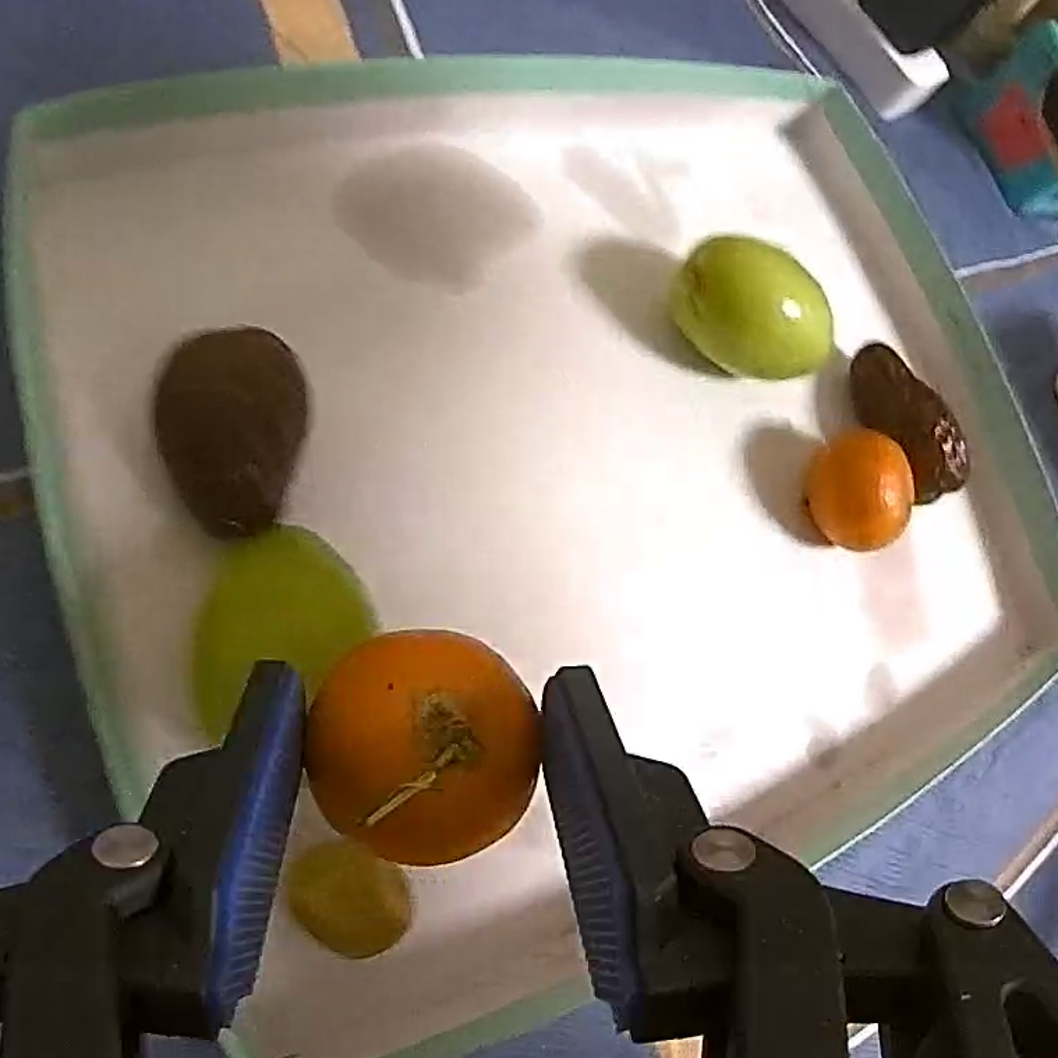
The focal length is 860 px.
answer left or right: which way must the green fruit at (750, 305) move to be horizontally centred in the image?
Left
Is the dark wrinkled fruit at (232, 406) thinner than 0.02 m in width?
Nope
Given that the dark wrinkled fruit at (232, 406) won't move, must the green fruit at (750, 305) go left or right to reach it?
Left
